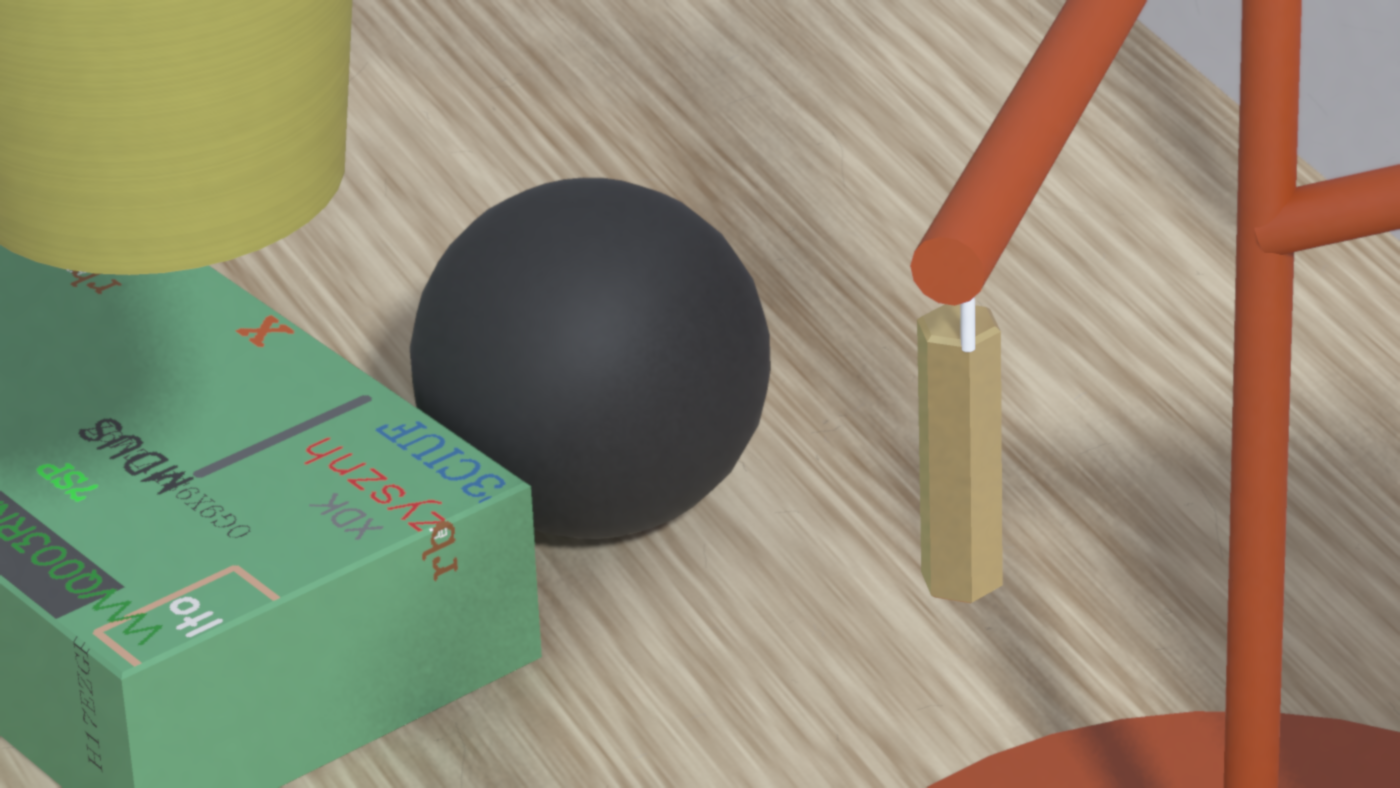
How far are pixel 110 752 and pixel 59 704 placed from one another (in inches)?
0.62

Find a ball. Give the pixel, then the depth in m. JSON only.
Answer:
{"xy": [595, 352], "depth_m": 0.917}

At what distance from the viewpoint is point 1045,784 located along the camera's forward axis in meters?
0.87

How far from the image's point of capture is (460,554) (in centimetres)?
90.3

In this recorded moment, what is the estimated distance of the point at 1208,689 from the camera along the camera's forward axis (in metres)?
0.91

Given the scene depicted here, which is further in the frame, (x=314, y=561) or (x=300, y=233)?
(x=300, y=233)

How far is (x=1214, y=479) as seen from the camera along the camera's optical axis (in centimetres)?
96.9

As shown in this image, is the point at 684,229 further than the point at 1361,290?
No

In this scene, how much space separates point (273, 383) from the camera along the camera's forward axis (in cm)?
93.7

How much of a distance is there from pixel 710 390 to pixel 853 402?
7.5 cm

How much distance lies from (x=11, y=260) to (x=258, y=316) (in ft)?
0.18

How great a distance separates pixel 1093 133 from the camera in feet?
3.54

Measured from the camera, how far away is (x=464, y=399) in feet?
3.04

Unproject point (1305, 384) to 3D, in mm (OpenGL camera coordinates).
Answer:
(117, 2, -995)

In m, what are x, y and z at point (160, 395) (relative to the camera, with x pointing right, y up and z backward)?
(-0.098, 0.000, -0.935)

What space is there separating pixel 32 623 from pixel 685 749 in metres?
0.12

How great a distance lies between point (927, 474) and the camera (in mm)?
590

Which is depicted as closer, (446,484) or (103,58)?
(103,58)
